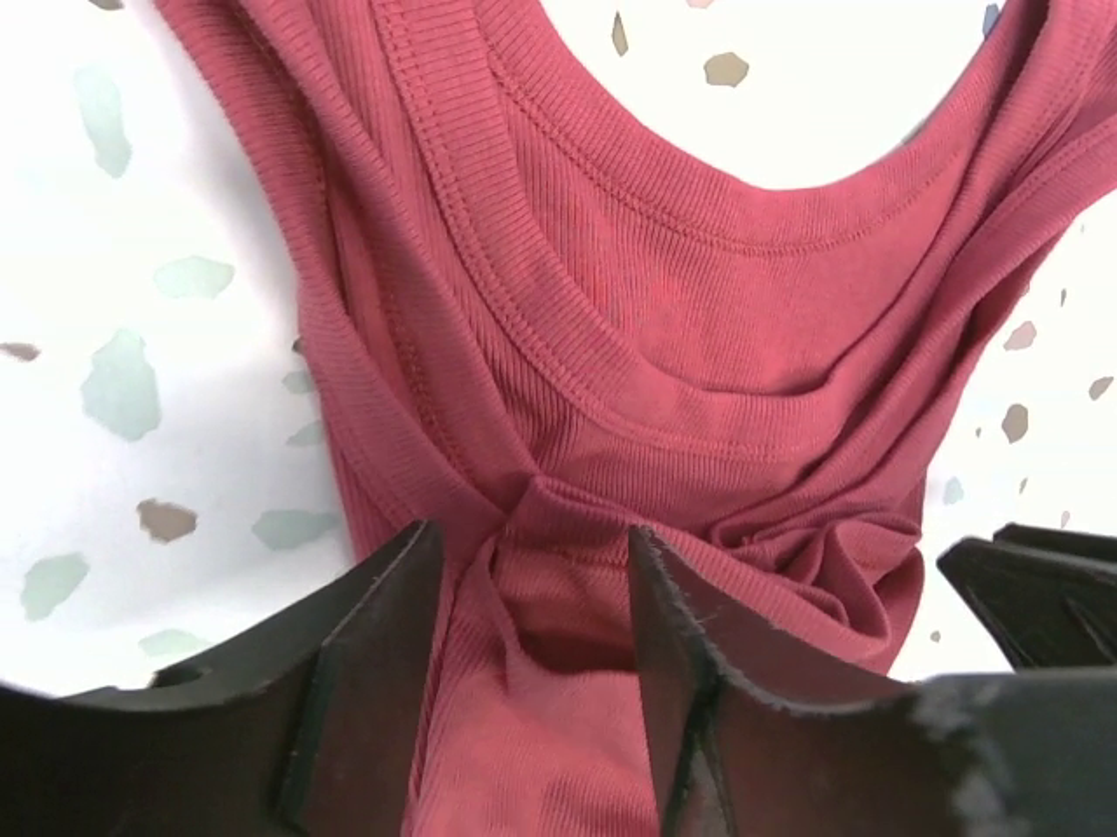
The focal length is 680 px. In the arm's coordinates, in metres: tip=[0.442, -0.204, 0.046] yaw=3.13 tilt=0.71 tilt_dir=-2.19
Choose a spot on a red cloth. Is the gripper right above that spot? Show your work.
Red cloth: at (576, 335)
Spot straight below the gripper: (511, 516)
Offset right in the picture: about 0.019 m
Offset up in the picture: about 0.040 m
Picture right, in the arm's axes = (cos(yaw), sin(yaw)) = (cos(3.13), sin(3.13)) = (-1.000, 0.012)
Picture up, in the arm's axes = (-sin(yaw), cos(yaw)) = (-0.012, -1.000)
Move = offset right * picture right + offset up * picture up = 0.019 * (-1.000, 0.012) + 0.040 * (-0.012, -1.000) = (-0.019, -0.040) m
New position = tip + move = (0.442, -0.204) + (-0.019, -0.040) = (0.423, -0.244) m
Distance to move = sqrt((-0.019)^2 + (-0.040)^2) = 0.044 m
Lined up (within 0.02 m)? 0.044 >= 0.02, so no
